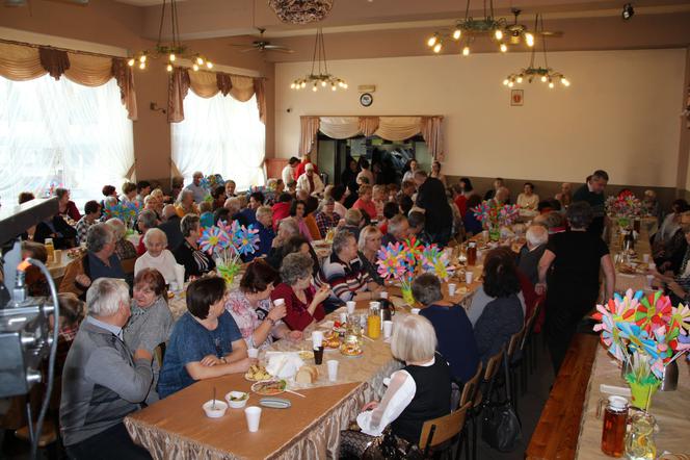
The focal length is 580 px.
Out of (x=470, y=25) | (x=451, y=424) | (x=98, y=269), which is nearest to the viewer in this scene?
(x=451, y=424)

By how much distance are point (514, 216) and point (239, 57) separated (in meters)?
8.84

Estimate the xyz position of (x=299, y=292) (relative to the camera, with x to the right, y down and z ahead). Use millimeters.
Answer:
(-326, 454, 4180)

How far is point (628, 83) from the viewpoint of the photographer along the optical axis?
39.1 ft

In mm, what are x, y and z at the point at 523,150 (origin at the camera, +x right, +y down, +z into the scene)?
(4004, -1786, 13008)

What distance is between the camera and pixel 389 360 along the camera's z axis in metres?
3.45

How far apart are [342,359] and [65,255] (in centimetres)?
411

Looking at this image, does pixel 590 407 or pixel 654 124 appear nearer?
pixel 590 407

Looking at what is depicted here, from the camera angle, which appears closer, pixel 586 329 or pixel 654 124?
pixel 586 329

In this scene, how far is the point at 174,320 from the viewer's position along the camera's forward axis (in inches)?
162

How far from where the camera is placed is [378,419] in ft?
9.37

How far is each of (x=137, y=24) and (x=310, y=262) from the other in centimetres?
893

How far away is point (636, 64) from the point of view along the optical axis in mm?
11828

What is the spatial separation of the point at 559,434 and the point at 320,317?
1811 mm

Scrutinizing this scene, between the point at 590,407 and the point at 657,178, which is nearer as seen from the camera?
the point at 590,407

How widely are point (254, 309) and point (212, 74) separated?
1030 cm

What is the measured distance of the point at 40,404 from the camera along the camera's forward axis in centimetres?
334

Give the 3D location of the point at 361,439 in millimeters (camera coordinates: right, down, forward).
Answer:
(81, 1055, 2918)

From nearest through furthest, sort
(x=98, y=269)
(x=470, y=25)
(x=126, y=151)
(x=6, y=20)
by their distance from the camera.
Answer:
(x=98, y=269), (x=470, y=25), (x=6, y=20), (x=126, y=151)

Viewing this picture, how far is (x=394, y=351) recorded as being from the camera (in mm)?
2982

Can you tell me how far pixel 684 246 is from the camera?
6637mm

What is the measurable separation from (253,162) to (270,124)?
127cm

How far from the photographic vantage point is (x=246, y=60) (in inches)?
564
